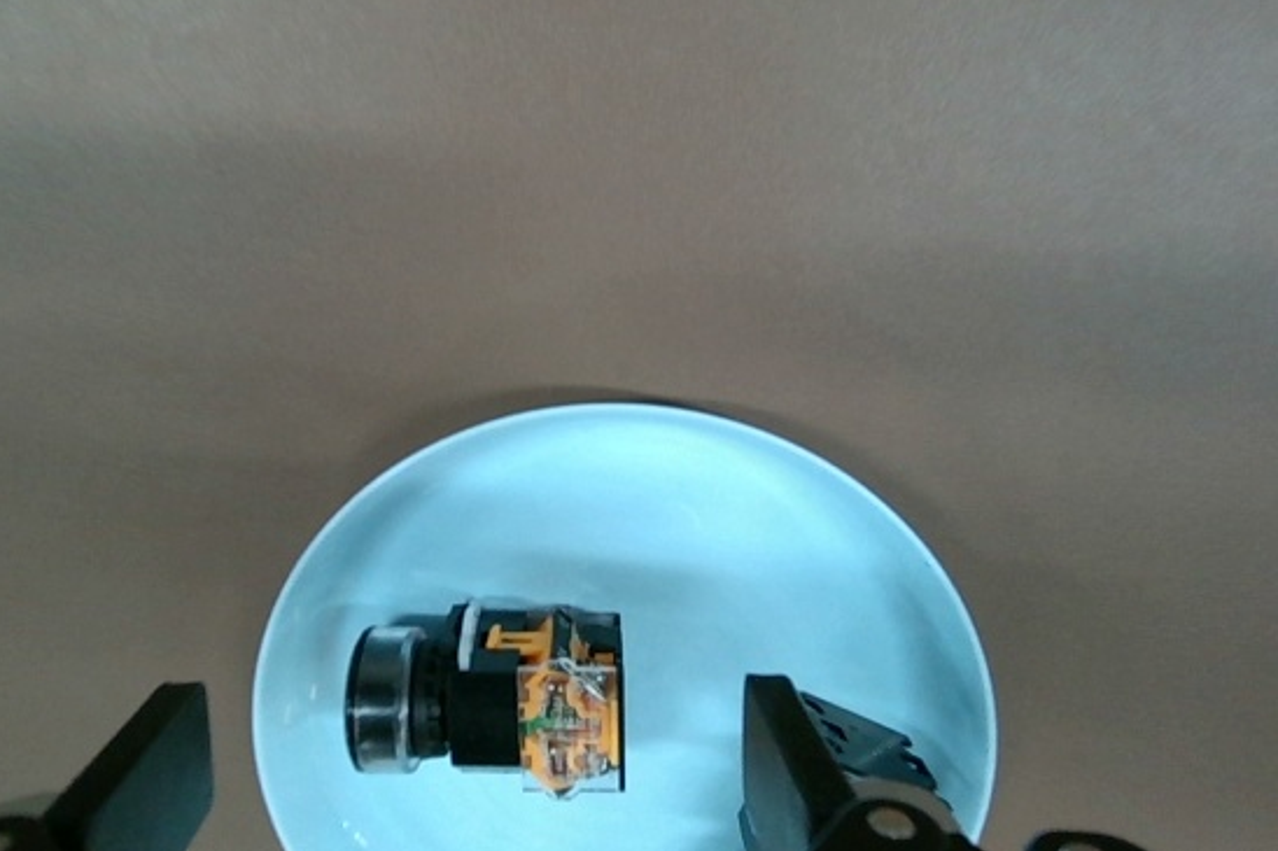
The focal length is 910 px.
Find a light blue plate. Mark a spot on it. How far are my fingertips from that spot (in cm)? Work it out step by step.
Where the fingertips would meet: pixel (482, 697), depth ≈ 16.4 cm
Light blue plate: pixel (742, 556), depth ≈ 22.8 cm
Ahead = object depth - fingertip depth = 22.8 - 16.4 = 6.4 cm
Right of the fingertips ≈ 6.2 cm
Down from the fingertips ≈ -1.2 cm
Straight-line distance = √(ahead² + right² + down²) = √(6.4² + 6.2² + (-1.2)²) = 9.0 cm
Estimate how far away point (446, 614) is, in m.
0.239
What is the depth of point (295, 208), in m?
0.222
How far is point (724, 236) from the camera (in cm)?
21.4
